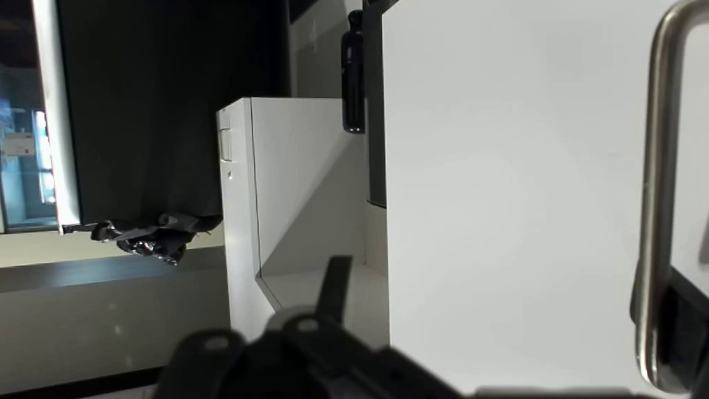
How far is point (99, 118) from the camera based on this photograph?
1.945 metres

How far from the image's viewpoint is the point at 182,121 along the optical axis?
2.026 meters

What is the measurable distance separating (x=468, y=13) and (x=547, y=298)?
7.95 inches

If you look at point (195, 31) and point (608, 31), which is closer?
point (608, 31)

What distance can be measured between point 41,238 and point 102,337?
5.222 feet

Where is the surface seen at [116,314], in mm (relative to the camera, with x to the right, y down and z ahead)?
(-1270, 617, 2834)

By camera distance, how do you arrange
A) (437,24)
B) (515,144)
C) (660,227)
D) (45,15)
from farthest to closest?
(45,15)
(437,24)
(515,144)
(660,227)

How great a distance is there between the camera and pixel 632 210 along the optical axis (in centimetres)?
24.0

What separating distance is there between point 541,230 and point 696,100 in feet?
0.381

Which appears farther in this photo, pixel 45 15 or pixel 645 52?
pixel 45 15

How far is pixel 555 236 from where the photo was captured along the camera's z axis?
0.290 meters

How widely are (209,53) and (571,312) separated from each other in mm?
1993

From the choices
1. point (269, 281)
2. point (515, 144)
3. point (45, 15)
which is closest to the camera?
point (515, 144)

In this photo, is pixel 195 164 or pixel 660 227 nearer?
pixel 660 227

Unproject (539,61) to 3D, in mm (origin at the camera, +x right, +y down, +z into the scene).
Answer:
(108, -80, 294)

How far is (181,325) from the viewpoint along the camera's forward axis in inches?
114.72

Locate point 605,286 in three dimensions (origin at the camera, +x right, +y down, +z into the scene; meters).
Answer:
(0.132, 0.046, 0.258)

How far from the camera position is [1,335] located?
2.715 meters

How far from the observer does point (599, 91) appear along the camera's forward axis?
25.5 cm

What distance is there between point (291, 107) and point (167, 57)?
2.871 ft

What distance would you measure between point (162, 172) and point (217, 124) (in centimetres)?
27.4

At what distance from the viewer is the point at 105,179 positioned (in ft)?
6.421

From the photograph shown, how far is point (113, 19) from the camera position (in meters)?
1.943
